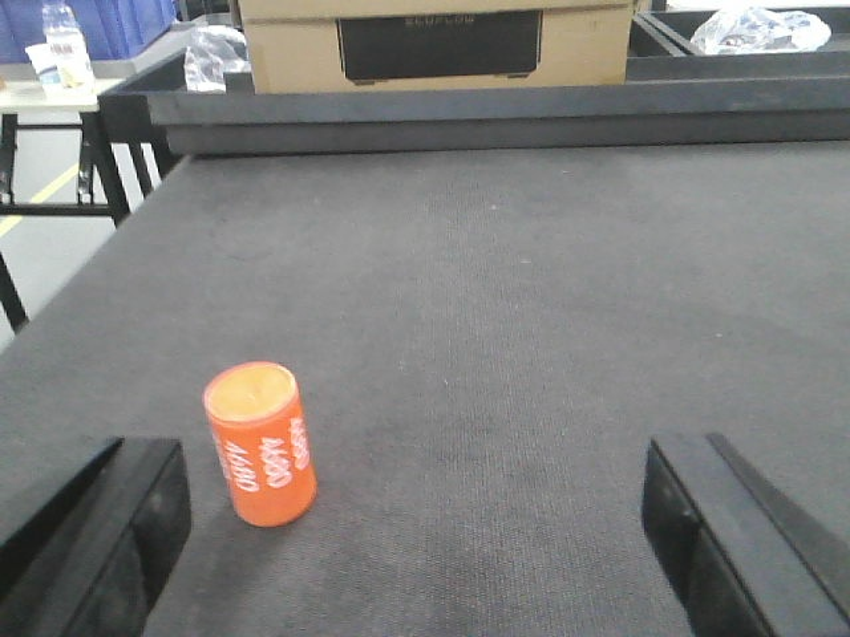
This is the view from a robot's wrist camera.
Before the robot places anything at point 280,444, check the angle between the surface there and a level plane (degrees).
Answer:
89
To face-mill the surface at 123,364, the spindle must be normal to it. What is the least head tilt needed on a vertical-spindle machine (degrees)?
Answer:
0
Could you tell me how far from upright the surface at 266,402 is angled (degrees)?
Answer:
87
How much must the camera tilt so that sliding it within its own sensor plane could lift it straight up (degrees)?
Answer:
35
